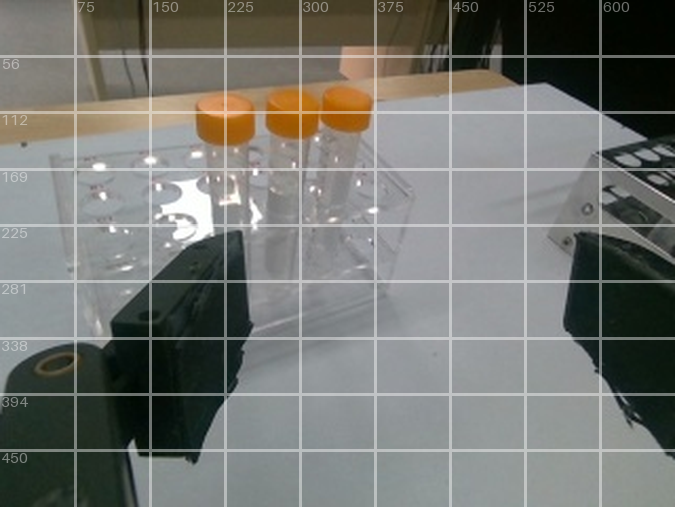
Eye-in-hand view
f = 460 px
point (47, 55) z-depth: 2.077m
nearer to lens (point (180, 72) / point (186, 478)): Point (186, 478)
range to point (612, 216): 0.294m
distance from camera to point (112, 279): 0.186m
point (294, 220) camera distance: 0.209m
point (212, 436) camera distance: 0.200m
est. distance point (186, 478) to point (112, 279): 0.085m
